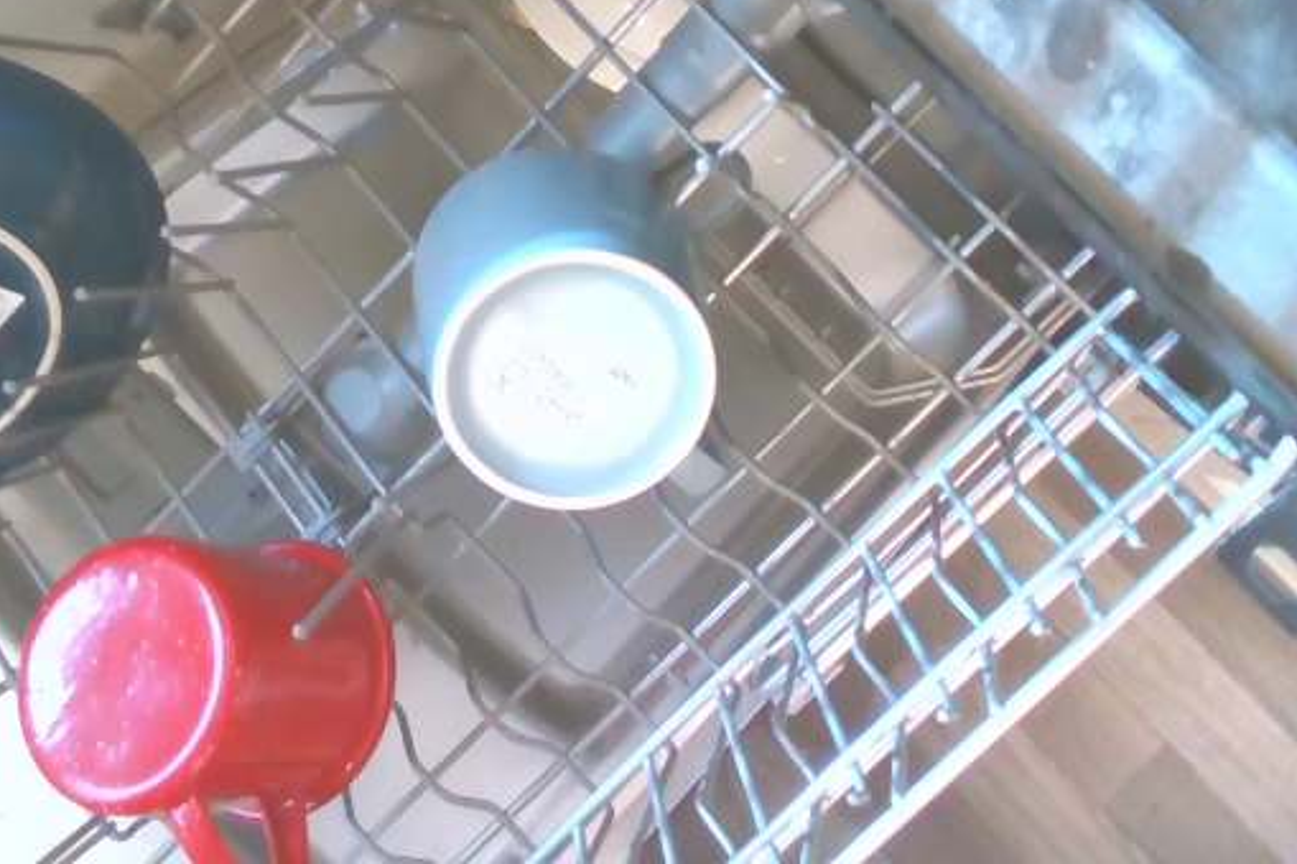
Measured across, the grey cup seen at (566, 358) comes to 7.8 cm.
In this image, the depth of the mug seen at (202, 674) is roughly 43.7 cm.
Along its longest axis, the grey cup seen at (566, 358) measures 11.0 cm.
Along the camera's viewing axis, the grey cup seen at (566, 358) is 42.7 cm out.
